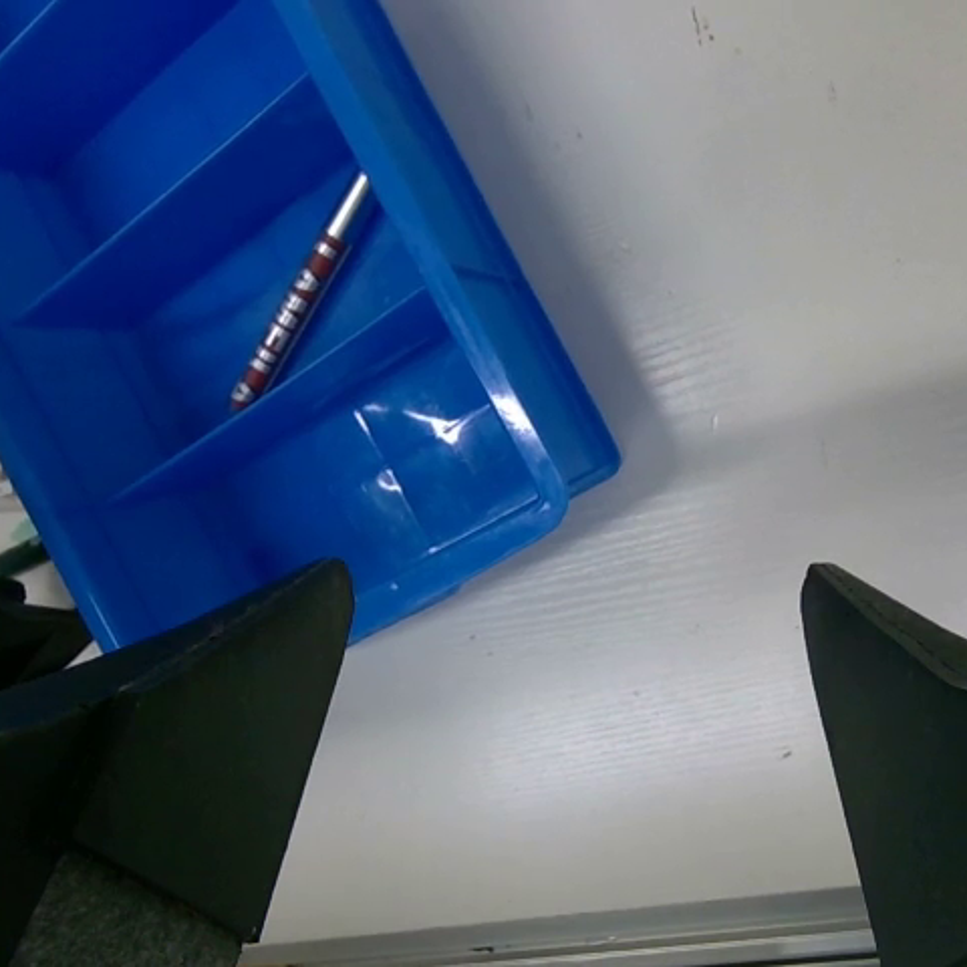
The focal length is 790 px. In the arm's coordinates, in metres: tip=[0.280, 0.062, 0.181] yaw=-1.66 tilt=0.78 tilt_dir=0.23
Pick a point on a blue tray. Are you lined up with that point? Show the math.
Blue tray: pixel (150, 156)
Going straight down, the gripper lands at: (720, 472)
Offset right in the picture ≈ -0.256 m
Offset up in the picture ≈ 0.134 m
Picture right, in the arm's axes = (cos(yaw), sin(yaw)) = (cos(-1.66), sin(-1.66)) = (-0.089, -0.996)
Picture up, in the arm's axes = (-sin(yaw), cos(yaw)) = (0.996, -0.089)
Move = offset right · picture right + offset up · picture up = -0.256 · (-0.089, -0.996) + 0.134 · (0.996, -0.089) = (0.156, 0.243) m
New position = tip + move = (0.280, 0.062) + (0.156, 0.243) = (0.436, 0.305) m
Distance to move = √(0.156² + 0.243²) = 0.289 m
Lined up (within 0.02 m)? 0.289 ≥ 0.02, so no
